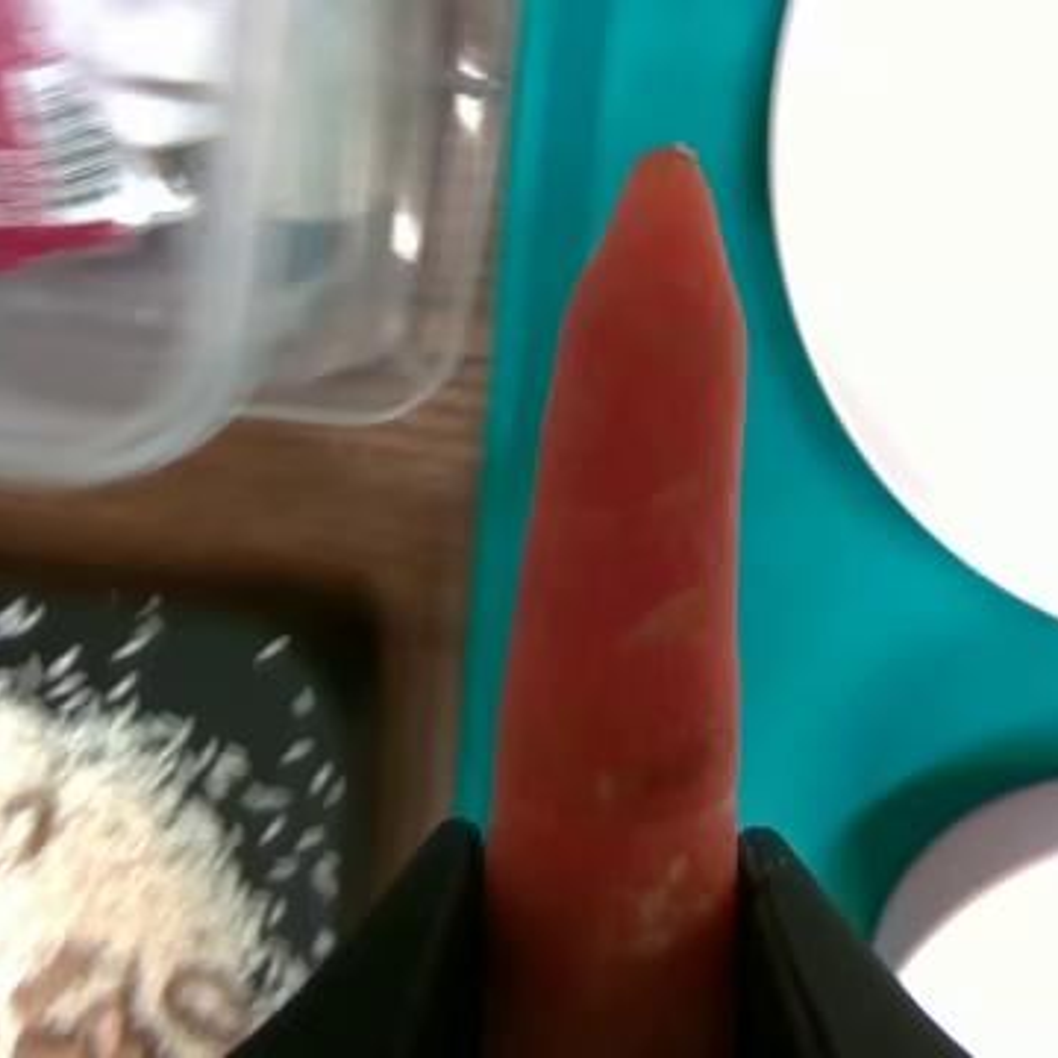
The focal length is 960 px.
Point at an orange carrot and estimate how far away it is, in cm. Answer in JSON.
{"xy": [615, 753], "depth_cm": 8.0}
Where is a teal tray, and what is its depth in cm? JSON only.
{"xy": [930, 700], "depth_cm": 20.5}
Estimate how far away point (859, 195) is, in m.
0.17
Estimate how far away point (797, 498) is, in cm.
20.0
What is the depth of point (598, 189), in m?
0.19
